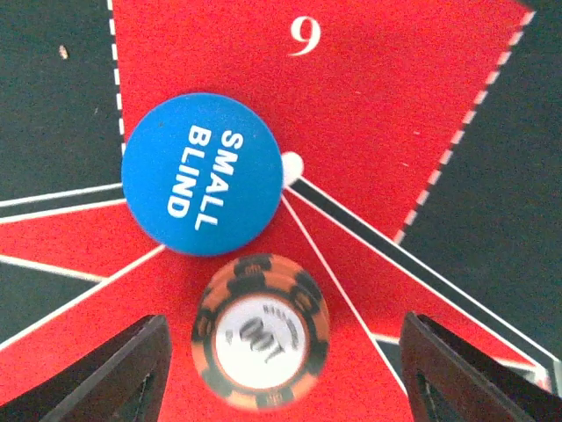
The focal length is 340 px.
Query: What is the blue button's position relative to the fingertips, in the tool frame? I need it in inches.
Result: 1.0 inches left; 1.5 inches up; 1.0 inches forward
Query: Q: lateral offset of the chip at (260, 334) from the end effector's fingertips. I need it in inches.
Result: 0.3 inches left
